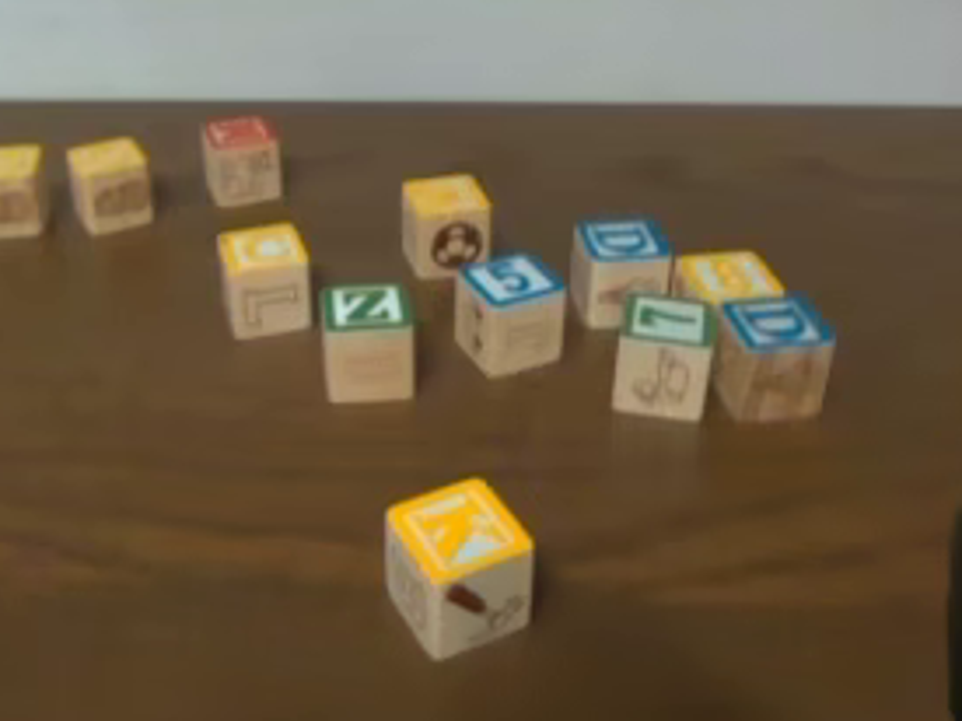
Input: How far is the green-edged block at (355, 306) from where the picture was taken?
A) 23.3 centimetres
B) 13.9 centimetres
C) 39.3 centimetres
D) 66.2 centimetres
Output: C
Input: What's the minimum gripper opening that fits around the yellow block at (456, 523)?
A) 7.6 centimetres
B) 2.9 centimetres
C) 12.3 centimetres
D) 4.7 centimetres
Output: B
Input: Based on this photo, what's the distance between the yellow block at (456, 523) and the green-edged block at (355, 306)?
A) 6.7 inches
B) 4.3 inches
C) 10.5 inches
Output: B
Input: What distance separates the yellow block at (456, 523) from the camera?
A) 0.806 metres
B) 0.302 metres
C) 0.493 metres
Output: B
